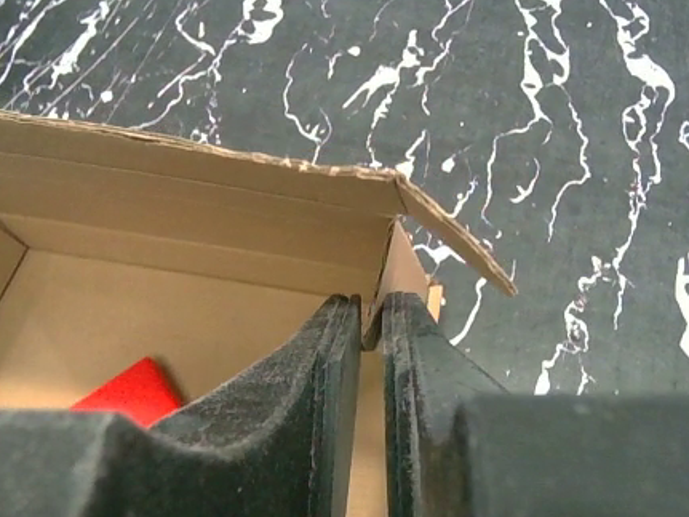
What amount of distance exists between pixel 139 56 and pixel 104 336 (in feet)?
0.548

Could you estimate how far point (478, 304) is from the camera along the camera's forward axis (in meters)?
0.273

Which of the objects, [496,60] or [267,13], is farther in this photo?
[267,13]

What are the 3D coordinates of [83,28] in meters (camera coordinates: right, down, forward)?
(-0.151, -0.134, 0.374)

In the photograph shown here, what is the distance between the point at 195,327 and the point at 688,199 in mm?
232

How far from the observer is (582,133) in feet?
0.997

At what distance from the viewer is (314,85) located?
33.6 centimetres

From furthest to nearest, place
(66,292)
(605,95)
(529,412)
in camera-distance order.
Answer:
1. (605,95)
2. (66,292)
3. (529,412)

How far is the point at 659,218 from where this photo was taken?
279mm

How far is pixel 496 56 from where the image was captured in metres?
0.331

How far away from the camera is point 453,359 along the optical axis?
98mm

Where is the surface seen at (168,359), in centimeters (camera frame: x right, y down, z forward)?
(-7.3, 4.2, 27.2)

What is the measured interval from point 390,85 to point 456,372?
26.2 cm

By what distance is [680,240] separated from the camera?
0.273m

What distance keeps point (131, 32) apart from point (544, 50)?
234 millimetres

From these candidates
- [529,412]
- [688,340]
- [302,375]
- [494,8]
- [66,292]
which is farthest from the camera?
[494,8]

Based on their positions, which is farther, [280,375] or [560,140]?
[560,140]

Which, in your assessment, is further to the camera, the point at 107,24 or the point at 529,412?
the point at 107,24

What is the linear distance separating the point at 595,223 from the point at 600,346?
59 mm

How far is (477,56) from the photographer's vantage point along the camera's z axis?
0.333m

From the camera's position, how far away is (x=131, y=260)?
0.283 metres

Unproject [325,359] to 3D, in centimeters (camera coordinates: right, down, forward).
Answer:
(-0.3, 1.7, 10.8)

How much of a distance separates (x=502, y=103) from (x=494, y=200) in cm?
5.9
